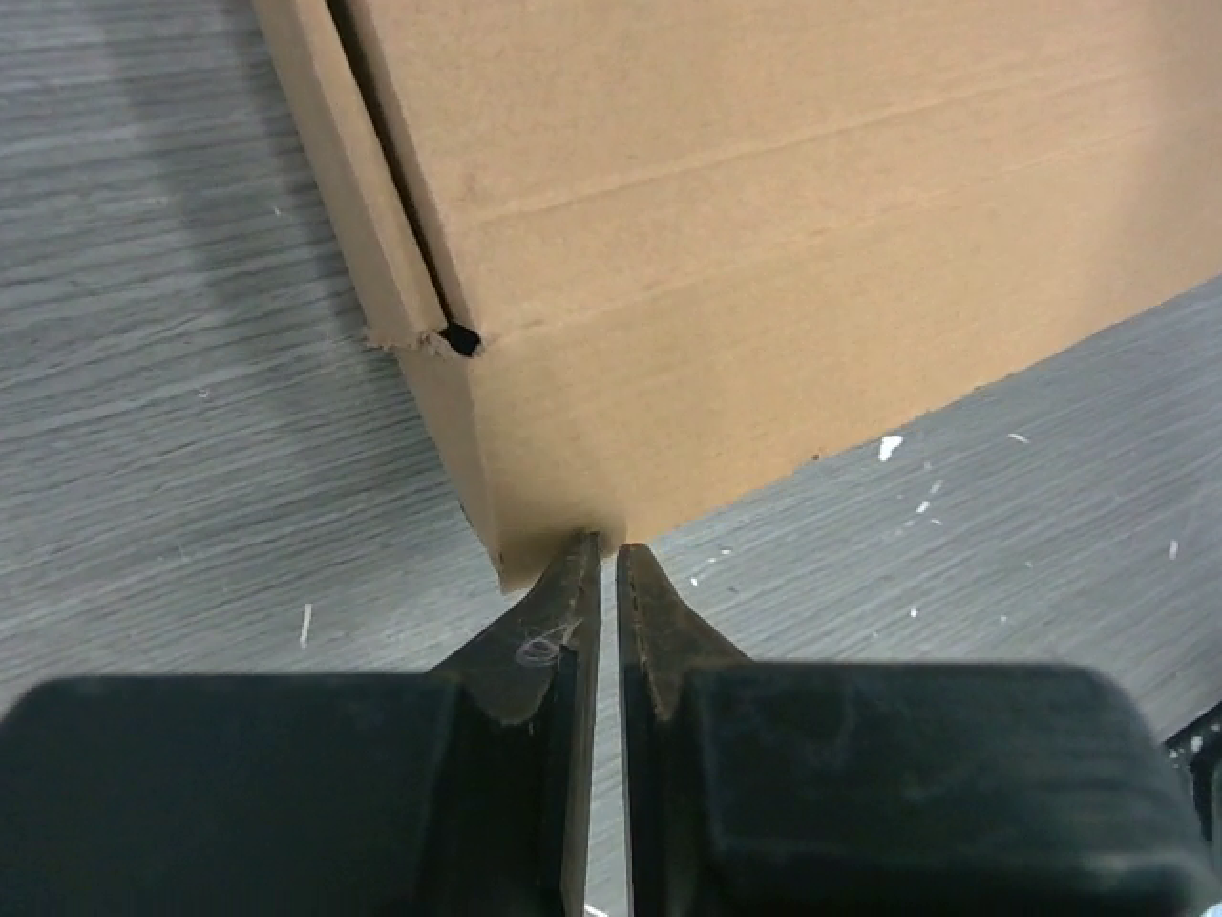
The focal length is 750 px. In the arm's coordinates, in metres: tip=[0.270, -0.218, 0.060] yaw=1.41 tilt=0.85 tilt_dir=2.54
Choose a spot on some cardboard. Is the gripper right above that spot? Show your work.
Cardboard: at (718, 239)
Going straight down, the gripper lands at: (516, 502)
Offset right in the image ≈ 0.014 m
Offset up in the image ≈ 0.058 m
Image right, in the arm's axes = (cos(yaw), sin(yaw)) = (cos(1.41), sin(1.41)) = (0.160, 0.987)
Image up, in the arm's axes = (-sin(yaw), cos(yaw)) = (-0.987, 0.160)
Move = offset right × image right + offset up × image up = 0.014 × (0.160, 0.987) + 0.058 × (-0.987, 0.160) = (-0.055, 0.023) m
New position = tip + move = (0.270, -0.218) + (-0.055, 0.023) = (0.215, -0.195) m
Distance to move = √((-0.055)² + 0.023²) = 0.060 m
Lined up (within 0.02 m)? 0.060 ≥ 0.02, so no
